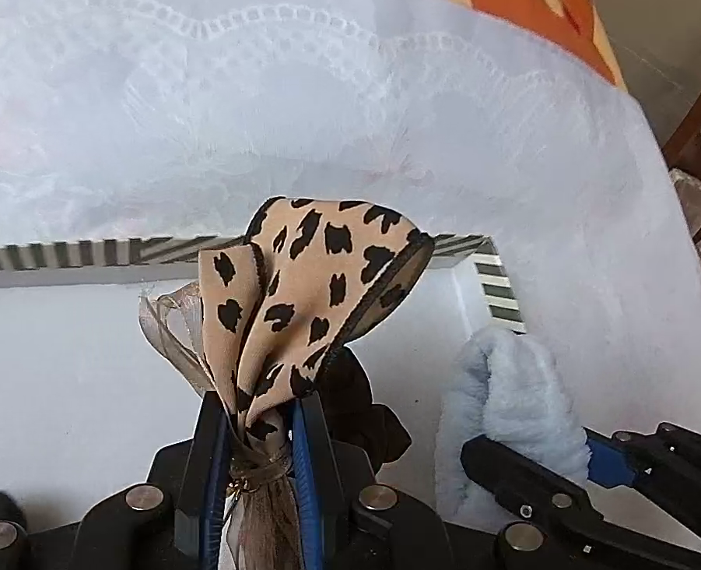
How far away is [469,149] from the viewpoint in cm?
29.2

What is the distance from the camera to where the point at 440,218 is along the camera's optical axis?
283mm

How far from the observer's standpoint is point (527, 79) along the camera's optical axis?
1.039ft

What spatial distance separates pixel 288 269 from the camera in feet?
0.375

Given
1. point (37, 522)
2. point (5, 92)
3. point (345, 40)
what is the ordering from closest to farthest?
1. point (37, 522)
2. point (5, 92)
3. point (345, 40)

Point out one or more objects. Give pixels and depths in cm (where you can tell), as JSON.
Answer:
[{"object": "leopard-print bow hair tie", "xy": [310, 290]}, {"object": "dark brown scrunchie", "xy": [373, 407], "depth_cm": 15.2}]

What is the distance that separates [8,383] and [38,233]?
0.240 feet

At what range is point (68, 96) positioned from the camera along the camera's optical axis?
0.193 metres

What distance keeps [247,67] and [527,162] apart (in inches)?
7.99

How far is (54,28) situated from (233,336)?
0.677 ft

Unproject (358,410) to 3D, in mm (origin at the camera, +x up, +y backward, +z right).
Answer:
(-40, -149, 3)

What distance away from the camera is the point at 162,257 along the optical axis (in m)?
0.188

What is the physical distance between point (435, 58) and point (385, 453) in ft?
0.782

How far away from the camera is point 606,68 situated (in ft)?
1.372

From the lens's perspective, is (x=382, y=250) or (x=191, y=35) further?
(x=191, y=35)

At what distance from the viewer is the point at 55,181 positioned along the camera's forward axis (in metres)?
0.191

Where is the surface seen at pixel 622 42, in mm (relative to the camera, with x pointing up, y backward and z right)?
(427, -690, 519)

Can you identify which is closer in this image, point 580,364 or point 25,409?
point 25,409
